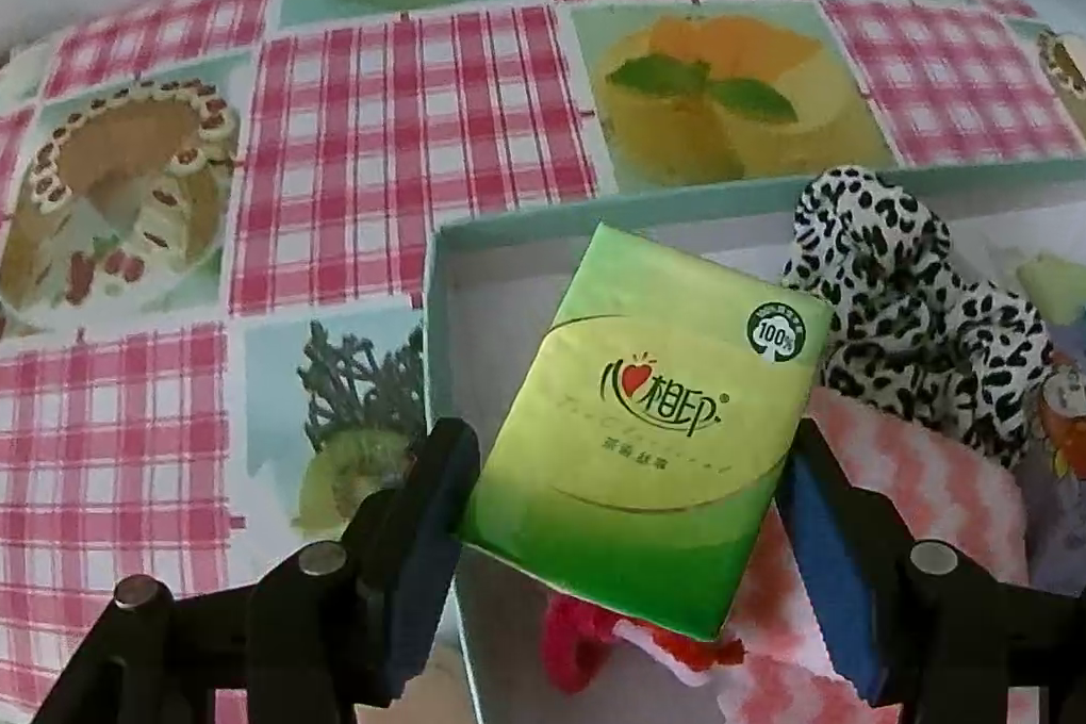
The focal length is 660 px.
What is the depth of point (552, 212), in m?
0.17
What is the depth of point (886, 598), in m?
0.07
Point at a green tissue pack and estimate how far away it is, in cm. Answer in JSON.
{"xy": [643, 440], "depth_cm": 10.2}
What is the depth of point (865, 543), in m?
0.08
